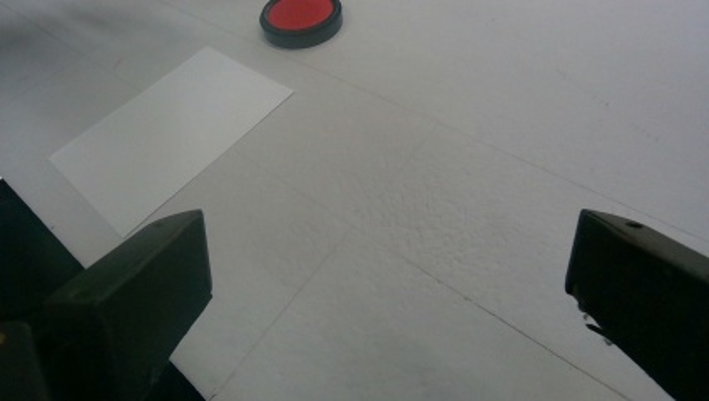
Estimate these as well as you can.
- Estimate the camera's range to the spot at x=375, y=256. I need it in millimeters.
- approx. 190 millimetres
- Distance to the spot at x=19, y=20 exceeds distance to the spot at x=144, y=176 by how much (millimeters)?
- approx. 120 millimetres
- Where along the depth axis is the spot at x=559, y=336, counting from the camera (millimeters)?
- approx. 160 millimetres
- Is the spot at x=688, y=221 more remote from the camera than the spot at x=137, y=197? (yes/no)
- no
